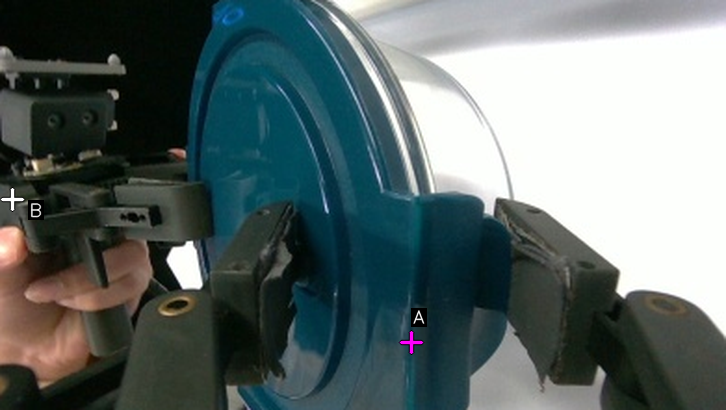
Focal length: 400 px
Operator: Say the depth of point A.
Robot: 75 mm from the camera.
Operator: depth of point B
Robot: Approximately 181 mm.
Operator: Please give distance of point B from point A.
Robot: approx 202 mm
